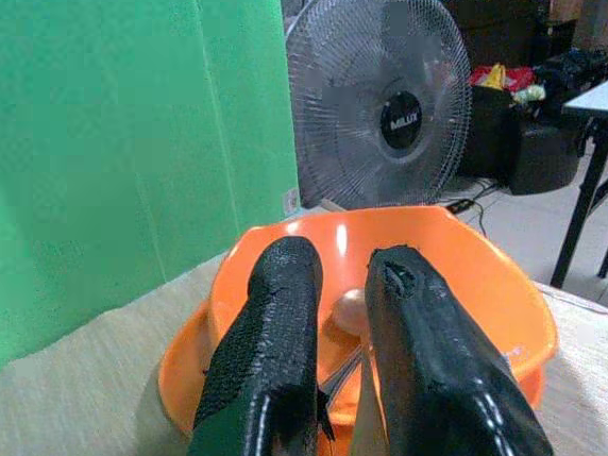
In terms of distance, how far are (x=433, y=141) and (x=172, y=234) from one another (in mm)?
548

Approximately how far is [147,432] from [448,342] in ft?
0.89

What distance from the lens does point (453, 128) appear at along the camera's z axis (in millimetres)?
827

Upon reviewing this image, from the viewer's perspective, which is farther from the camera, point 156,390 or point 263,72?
point 263,72

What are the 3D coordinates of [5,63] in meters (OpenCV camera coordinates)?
(-0.203, -0.112, 0.295)

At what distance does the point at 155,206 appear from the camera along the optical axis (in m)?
0.40

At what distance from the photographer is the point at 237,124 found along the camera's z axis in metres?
0.43

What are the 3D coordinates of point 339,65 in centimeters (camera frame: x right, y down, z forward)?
(5.4, -24.8, 66.0)

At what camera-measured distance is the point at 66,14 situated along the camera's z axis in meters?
0.31

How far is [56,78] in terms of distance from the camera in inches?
12.50

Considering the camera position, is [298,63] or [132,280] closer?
[132,280]

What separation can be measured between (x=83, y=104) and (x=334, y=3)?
1.432 ft

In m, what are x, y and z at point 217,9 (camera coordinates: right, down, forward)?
(-0.075, -0.190, 0.375)

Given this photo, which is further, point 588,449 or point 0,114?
point 0,114

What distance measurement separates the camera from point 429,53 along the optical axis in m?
0.73

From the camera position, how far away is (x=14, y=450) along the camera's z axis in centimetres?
27.9

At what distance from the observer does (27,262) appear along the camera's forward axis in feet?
1.08

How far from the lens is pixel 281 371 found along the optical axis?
0.06 m

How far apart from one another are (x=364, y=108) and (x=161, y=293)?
43.9 centimetres

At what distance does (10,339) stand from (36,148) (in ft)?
0.48

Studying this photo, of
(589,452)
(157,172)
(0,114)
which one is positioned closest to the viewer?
(589,452)

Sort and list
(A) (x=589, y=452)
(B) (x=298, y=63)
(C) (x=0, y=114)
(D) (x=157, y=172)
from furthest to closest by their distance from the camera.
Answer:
1. (B) (x=298, y=63)
2. (D) (x=157, y=172)
3. (C) (x=0, y=114)
4. (A) (x=589, y=452)

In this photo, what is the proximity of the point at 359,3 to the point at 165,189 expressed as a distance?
0.45 meters
